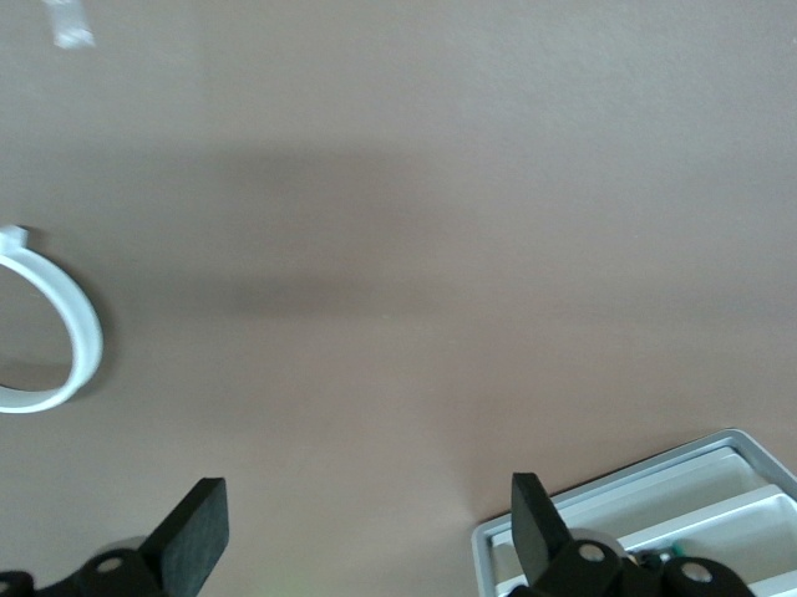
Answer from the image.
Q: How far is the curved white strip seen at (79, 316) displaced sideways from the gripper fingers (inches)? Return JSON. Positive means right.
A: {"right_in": -10.6}
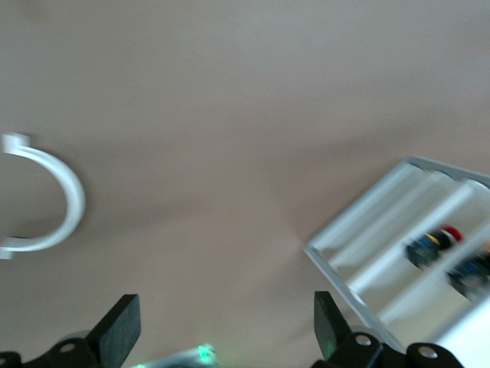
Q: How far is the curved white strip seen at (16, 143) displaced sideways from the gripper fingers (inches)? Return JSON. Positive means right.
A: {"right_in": -12.3}
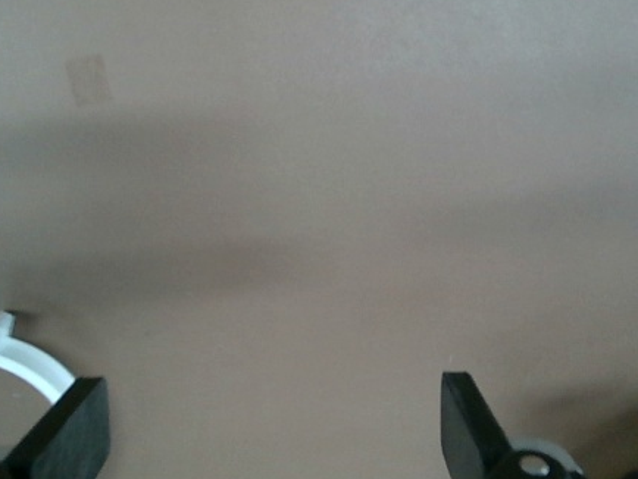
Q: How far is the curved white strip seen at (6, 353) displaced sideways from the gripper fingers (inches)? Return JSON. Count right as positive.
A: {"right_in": -7.5}
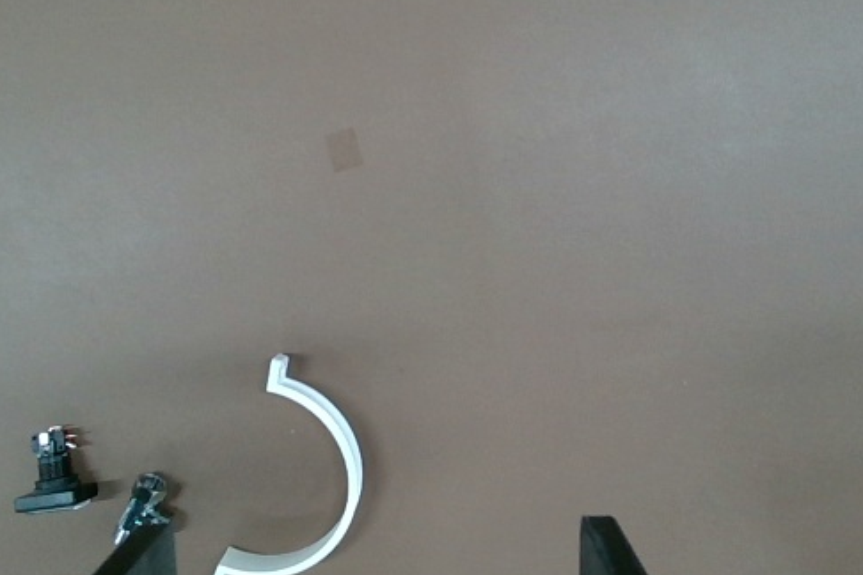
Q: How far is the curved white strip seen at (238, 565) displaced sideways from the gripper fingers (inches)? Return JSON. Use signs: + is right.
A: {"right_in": -5.4}
